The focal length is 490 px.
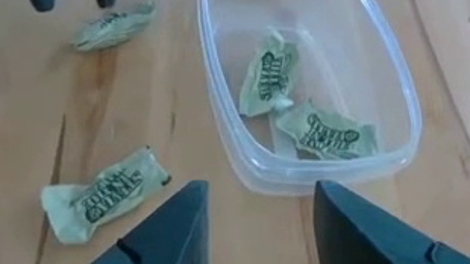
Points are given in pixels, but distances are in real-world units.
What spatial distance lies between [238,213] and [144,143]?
59 millimetres

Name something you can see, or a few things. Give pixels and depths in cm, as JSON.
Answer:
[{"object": "tub", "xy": [308, 67], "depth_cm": 29.7}]

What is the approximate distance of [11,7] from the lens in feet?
0.932

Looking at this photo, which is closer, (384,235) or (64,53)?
(384,235)

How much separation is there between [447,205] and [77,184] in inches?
7.47

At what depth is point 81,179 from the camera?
234mm

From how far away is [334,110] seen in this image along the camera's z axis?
0.281m

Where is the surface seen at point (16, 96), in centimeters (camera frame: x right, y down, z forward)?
(-11.3, -1.8, 25.2)

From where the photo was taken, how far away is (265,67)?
0.919 ft

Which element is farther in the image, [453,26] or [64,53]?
[453,26]

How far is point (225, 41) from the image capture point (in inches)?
11.72

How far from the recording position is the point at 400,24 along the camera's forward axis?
1.106 feet

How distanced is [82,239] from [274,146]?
10.7 centimetres

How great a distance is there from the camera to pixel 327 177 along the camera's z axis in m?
0.211

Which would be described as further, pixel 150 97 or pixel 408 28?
pixel 408 28

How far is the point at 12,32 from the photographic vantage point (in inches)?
10.81

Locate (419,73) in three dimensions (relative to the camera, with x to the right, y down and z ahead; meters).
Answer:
(0.116, -0.037, 0.314)

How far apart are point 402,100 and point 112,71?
153 millimetres
